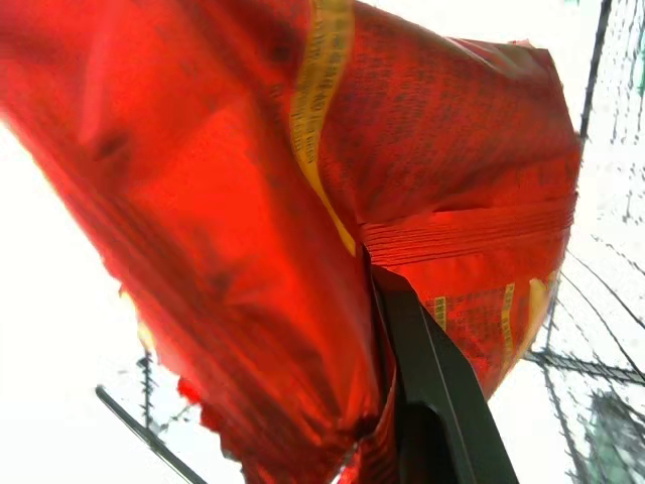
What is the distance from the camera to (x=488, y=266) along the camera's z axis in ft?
0.380

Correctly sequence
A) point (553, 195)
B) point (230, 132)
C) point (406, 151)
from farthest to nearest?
1. point (553, 195)
2. point (406, 151)
3. point (230, 132)

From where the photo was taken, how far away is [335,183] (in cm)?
8.4

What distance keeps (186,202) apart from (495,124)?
0.078 m

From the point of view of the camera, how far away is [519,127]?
10.6cm

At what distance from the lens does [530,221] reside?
0.396ft

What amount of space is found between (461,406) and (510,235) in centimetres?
7.1

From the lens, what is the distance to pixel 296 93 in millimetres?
71

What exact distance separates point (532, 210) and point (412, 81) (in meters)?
0.064

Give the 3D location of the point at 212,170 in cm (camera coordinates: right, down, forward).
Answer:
(-1.7, -1.1, 6.2)

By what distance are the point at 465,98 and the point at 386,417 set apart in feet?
0.232

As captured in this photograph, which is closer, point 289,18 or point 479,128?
point 289,18

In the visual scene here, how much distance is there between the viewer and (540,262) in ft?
0.415

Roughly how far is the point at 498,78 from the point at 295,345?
83mm

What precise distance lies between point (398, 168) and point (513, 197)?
0.158ft

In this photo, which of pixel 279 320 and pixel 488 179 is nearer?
pixel 279 320

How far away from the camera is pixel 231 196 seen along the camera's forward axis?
0.062 metres

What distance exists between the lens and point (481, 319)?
0.118 m

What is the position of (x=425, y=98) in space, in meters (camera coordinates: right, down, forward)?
(0.022, -0.031, 0.085)

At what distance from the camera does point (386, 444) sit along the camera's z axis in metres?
0.064

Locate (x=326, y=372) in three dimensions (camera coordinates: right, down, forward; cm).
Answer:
(0.1, 2.0, 6.3)

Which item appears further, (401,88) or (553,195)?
(553,195)

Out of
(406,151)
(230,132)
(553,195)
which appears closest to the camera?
(230,132)
